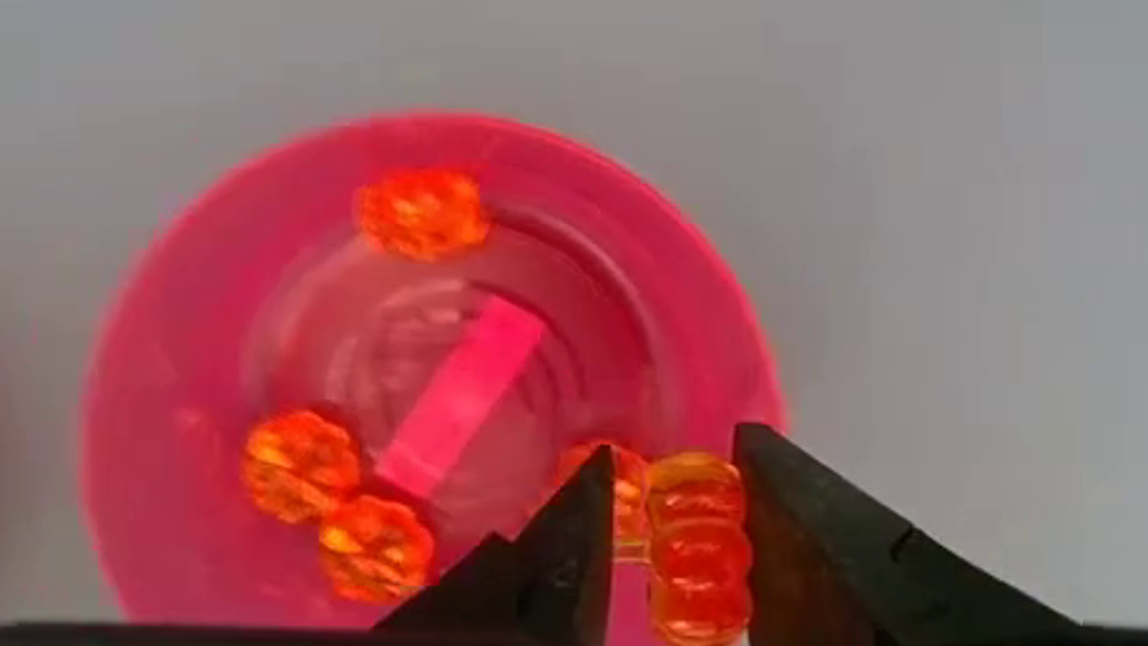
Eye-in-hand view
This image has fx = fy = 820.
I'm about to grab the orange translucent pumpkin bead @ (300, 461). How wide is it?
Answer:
23 millimetres
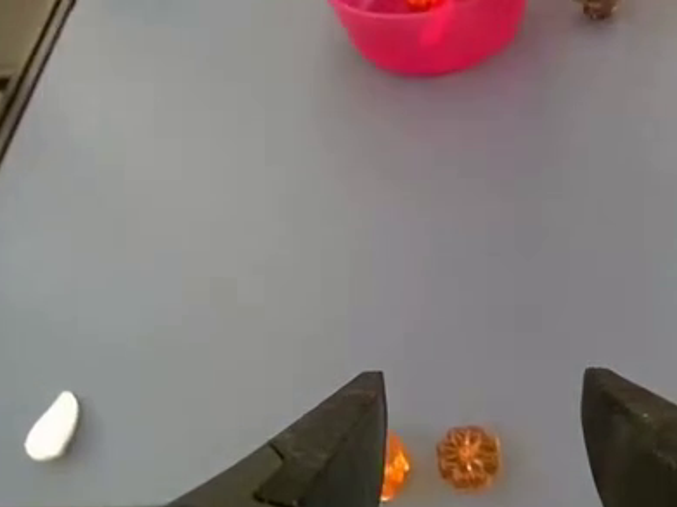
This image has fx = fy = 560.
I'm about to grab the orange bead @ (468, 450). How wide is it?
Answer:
22 millimetres
